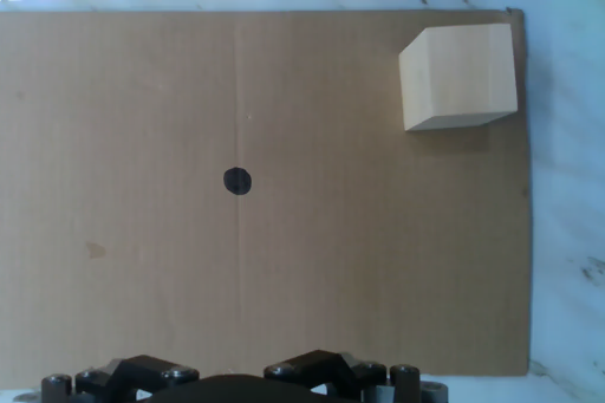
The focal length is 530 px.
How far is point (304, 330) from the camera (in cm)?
41.4
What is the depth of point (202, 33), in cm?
41.6
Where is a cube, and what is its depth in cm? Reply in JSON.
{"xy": [456, 59], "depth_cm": 35.9}
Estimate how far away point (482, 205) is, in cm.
42.0
